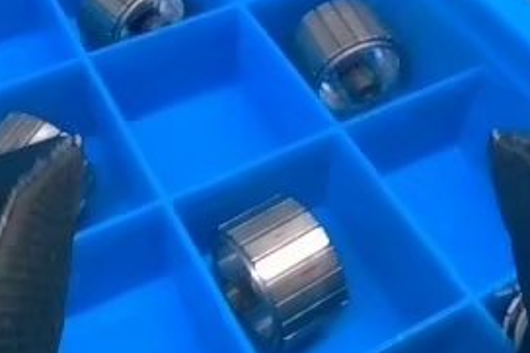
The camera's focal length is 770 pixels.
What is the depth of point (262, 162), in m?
0.208
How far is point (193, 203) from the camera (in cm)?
20.2
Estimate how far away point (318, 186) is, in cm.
22.2
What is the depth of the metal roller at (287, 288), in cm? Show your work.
Actual size ≈ 3.4 cm
Edges: (247, 211), (311, 334)
Size in pixels = √((311 − 247)² + (334 − 211)²) = 139 px
Depth = focal length × actual size ÷ size in pixels = 770 × 3.4 ÷ 139 = 18.8 cm
